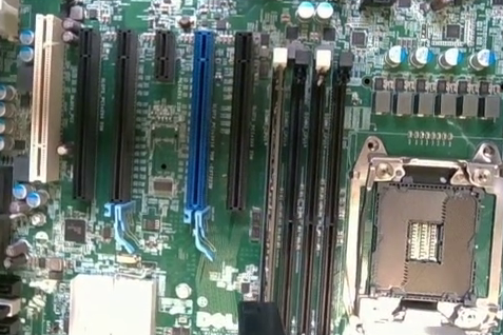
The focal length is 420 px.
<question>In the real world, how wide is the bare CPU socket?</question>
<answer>4.8 centimeters.</answer>
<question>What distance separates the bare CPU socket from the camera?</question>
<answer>20.9 centimeters.</answer>
